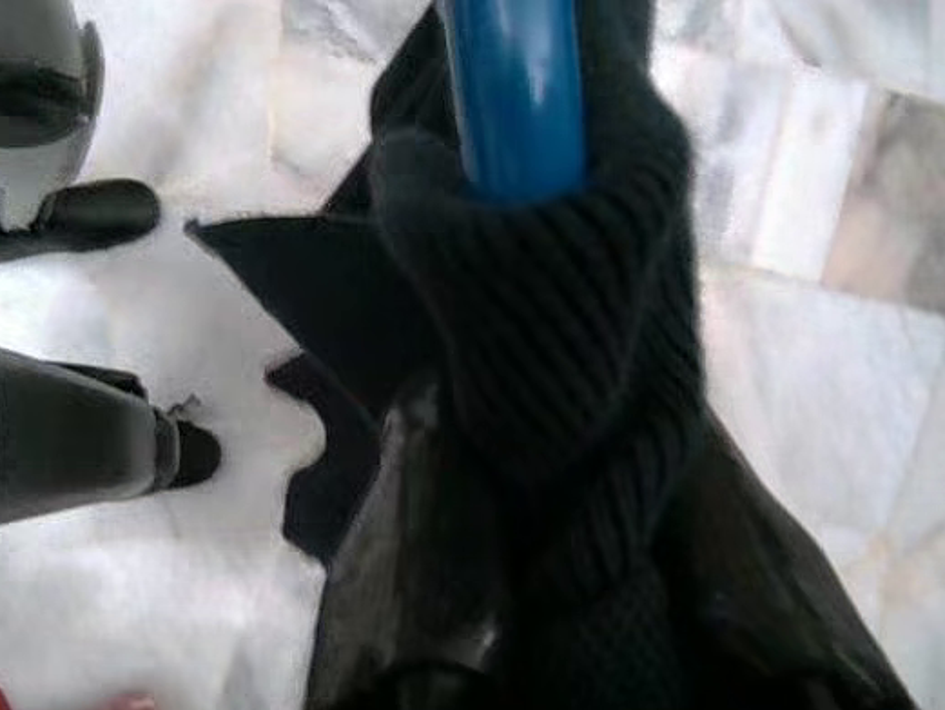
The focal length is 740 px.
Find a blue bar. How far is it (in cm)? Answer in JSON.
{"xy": [512, 93], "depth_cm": 6.0}
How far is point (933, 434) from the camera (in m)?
0.999
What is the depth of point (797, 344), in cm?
96.2
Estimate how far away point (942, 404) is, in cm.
100.5
